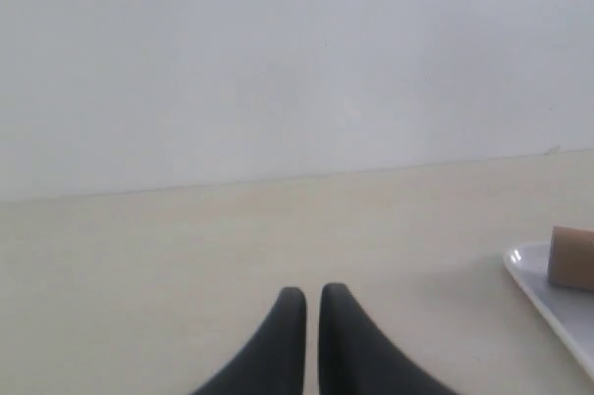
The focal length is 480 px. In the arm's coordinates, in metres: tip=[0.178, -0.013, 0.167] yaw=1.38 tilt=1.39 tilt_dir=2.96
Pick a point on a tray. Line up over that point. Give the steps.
Tray: pixel (580, 322)
Going straight down, the gripper lands: below the image
Gap right in the image ≈ 0.201 m
Gap up in the image ≈ 0.204 m
Image right, in the arm's axes = (cos(yaw), sin(yaw)) = (cos(1.38), sin(1.38)) = (0.190, 0.982)
Image up, in the arm's axes = (-sin(yaw), cos(yaw)) = (-0.982, 0.190)
Move = gap right × image right + gap up × image up = 0.201 × (0.190, 0.982) + 0.204 × (-0.982, 0.190) = (-0.162, 0.236) m
New position = tip + move = (0.178, -0.013) + (-0.162, 0.236) = (0.016, 0.223) m
Length of the move = √((-0.162)² + 0.236²) = 0.286 m
Lined up to begin with (within 0.02 m)? 0.286 ≥ 0.02, so no
